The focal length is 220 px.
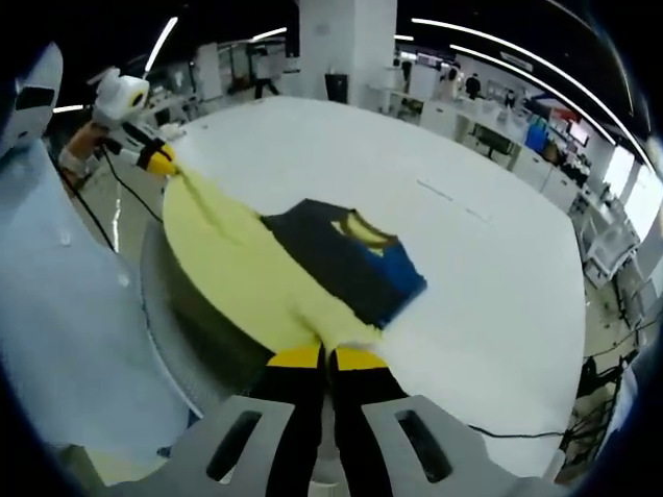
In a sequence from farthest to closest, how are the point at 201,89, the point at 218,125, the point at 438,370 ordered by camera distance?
the point at 201,89
the point at 218,125
the point at 438,370

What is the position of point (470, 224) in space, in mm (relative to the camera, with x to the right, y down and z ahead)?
(373, -64, 507)

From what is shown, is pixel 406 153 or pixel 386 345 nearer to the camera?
pixel 386 345

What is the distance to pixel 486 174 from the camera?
728 mm

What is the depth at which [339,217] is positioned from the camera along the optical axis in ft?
1.628

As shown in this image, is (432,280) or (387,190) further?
(387,190)

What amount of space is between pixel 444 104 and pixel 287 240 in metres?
2.465

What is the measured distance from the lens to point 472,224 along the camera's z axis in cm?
50.7

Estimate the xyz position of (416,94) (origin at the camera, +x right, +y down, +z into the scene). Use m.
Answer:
(0.979, -1.760, 1.937)

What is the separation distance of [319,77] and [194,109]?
436.6 cm

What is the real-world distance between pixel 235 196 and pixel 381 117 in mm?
1011

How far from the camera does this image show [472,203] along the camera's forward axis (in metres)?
0.571

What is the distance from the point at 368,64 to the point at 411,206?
9.512ft

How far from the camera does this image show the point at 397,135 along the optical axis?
35.37 inches

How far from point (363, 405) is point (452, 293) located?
1.268ft

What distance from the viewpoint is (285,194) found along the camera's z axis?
557 millimetres

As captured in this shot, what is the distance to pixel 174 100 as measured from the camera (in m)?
3.405

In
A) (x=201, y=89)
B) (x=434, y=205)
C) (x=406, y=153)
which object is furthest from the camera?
(x=201, y=89)

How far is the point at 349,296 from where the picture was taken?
36.2 centimetres

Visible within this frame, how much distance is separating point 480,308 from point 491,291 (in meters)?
0.062

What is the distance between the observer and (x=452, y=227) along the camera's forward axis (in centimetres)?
49.4

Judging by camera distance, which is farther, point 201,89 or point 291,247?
point 201,89

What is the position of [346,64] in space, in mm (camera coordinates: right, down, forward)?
(207, -2377, 2109)
